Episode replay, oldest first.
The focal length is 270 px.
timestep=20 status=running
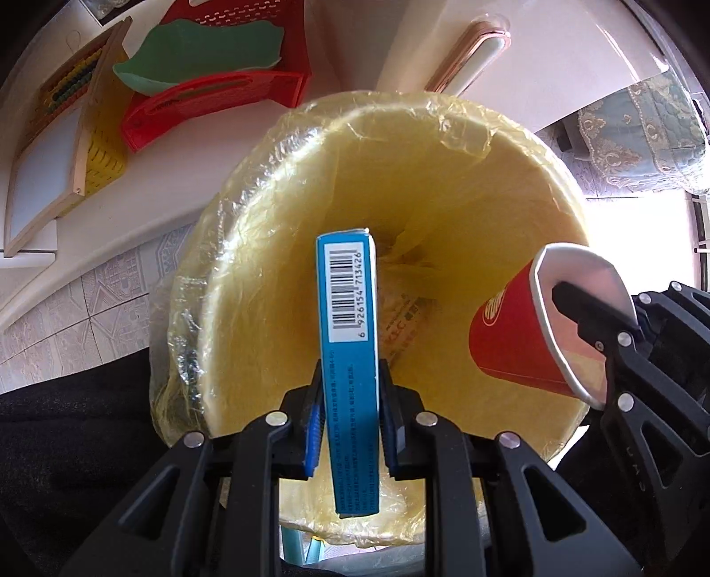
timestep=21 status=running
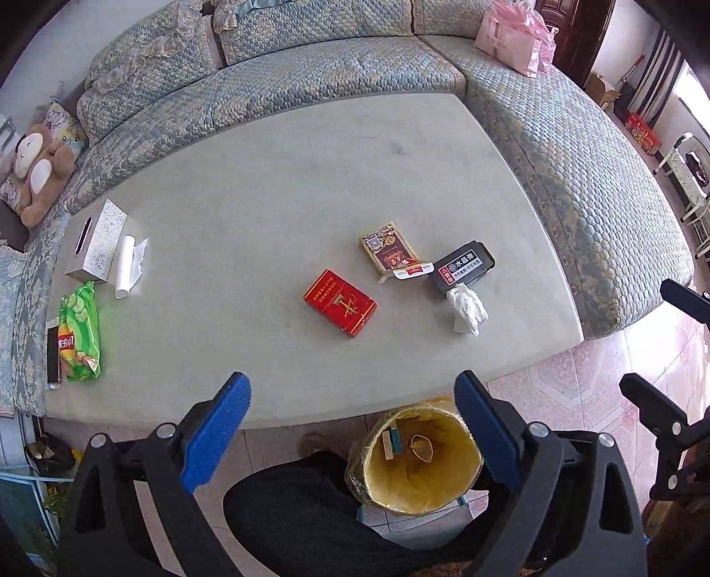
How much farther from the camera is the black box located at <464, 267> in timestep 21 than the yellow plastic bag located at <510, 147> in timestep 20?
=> 27 cm.
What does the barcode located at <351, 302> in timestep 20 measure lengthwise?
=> Approximately 3 cm.
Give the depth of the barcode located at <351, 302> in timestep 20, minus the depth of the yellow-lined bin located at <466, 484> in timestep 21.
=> -35 cm.
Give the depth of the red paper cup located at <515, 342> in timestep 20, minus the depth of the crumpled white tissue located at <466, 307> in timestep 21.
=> -24 cm.
